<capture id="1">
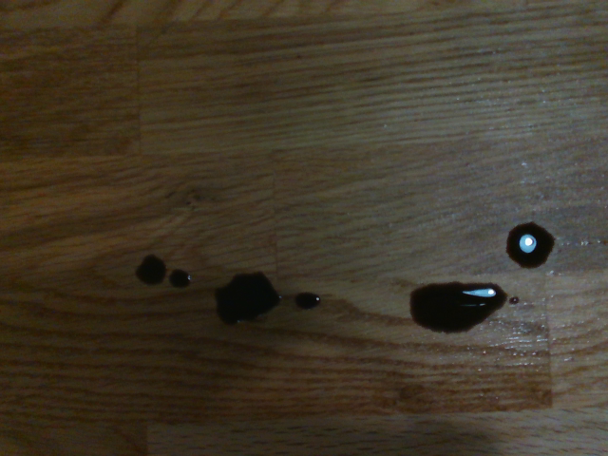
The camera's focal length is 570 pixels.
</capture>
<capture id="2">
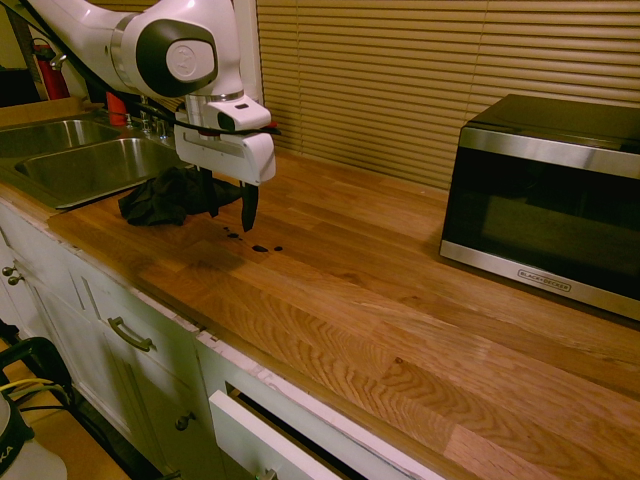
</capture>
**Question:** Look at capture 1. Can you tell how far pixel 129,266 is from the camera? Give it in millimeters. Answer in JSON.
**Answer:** {"estimate_mm": 206}

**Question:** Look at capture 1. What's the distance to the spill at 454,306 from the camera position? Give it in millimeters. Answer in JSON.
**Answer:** {"estimate_mm": 205}

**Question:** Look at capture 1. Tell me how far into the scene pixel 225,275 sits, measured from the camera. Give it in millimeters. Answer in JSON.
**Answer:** {"estimate_mm": 205}

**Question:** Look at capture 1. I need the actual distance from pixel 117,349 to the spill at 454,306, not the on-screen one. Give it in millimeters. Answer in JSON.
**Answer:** {"estimate_mm": 120}

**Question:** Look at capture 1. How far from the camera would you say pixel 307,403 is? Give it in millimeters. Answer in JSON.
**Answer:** {"estimate_mm": 203}

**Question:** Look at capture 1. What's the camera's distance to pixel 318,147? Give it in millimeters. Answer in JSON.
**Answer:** {"estimate_mm": 207}

